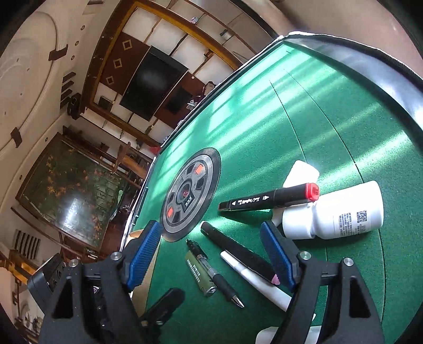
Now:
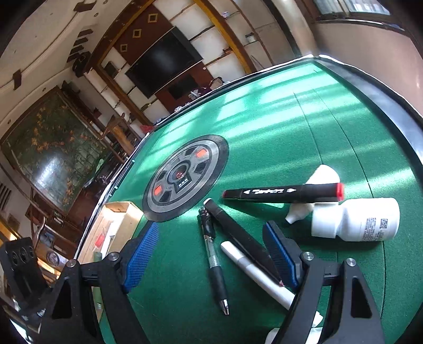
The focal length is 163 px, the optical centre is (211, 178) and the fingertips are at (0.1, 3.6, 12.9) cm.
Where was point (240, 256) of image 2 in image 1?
[235, 263]
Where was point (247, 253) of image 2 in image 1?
[239, 260]
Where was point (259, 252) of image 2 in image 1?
[249, 259]
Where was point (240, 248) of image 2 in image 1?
[234, 256]
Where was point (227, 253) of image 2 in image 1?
[226, 261]
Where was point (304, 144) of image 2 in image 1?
[285, 137]
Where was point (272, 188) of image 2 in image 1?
[251, 197]
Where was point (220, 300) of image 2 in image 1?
[231, 298]
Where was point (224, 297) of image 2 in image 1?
[233, 294]
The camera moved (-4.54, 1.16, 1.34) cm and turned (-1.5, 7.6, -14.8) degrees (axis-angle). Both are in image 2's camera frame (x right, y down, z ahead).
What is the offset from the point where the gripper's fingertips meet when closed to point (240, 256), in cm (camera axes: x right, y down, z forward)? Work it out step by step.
Same point in image 1: (235, 263)
Lens distortion: significant, but it mostly cancels in the depth
Corrected for the turn = (235, 263) rotated by (1.5, -7.6, 14.8) degrees = (192, 258)
Disparity in x = 192 - 240 = -48 px
Pixels from centre = 192 - 211 = -19 px
Depth = (focal length · move right - pixels from centre · move ahead) / disparity = (163 · (-4.54) - (-19) · 1.34) / (-48) = (-740.02 - (-25.46)) / (-48) = -714.56 / (-48) = 14.9 cm
Right of the camera ≈ 2.9 cm
Down from the camera ≈ 7.8 cm
From the fingertips = (right, down, depth) - fingertips = (2.9, 7.8, 14.9) - (0.1, 3.6, 12.9) = (2.8, 4.2, 2.0) cm
Would closing now pinch that exact spot? no
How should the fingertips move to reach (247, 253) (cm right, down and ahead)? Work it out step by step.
Same point in image 1: (239, 260)
Lens distortion: significant, but it mostly cancels in the depth
Corrected for the turn = (239, 260) rotated by (1.5, -7.6, 14.8) degrees = (196, 256)
Disparity in x = 196 - 247 = -51 px
Pixels from centre = 196 - 211 = -15 px
Depth = (focal length · move right - pixels from centre · move ahead) / disparity = (163 · (-4.54) - (-15) · 1.34) / (-51) = (-740.02 - (-20.1)) / (-51) = -719.92 / (-51) = 14.1 cm
Right of the camera ≈ 3.4 cm
Down from the camera ≈ 7.1 cm
From the fingertips = (right, down, depth) - fingertips = (3.4, 7.1, 14.1) - (0.1, 3.6, 12.9) = (3.3, 3.5, 1.2) cm
Would closing now pinch that exact spot? no
